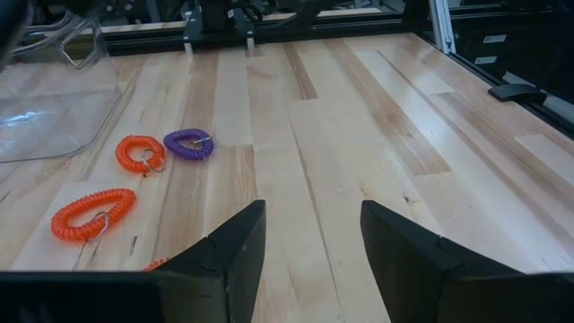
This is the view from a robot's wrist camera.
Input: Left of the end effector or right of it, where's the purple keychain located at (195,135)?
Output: left
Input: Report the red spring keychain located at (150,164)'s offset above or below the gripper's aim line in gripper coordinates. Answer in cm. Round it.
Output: down by 4
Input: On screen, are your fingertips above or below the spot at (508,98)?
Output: Below.
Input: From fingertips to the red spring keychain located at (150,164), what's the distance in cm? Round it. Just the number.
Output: 22
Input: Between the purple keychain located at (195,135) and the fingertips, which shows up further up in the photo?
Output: The purple keychain located at (195,135).
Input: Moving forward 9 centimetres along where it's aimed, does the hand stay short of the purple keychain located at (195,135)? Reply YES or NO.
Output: YES.
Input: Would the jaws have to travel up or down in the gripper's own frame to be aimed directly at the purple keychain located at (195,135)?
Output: down
